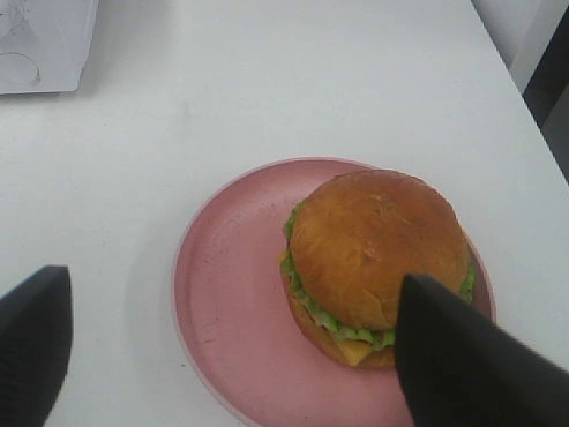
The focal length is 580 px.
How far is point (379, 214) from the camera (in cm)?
32.4
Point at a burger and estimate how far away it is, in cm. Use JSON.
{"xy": [367, 252], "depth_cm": 31.3}
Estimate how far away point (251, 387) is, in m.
0.363
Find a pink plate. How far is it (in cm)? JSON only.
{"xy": [230, 308], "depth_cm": 39.6}
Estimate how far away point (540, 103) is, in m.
1.325
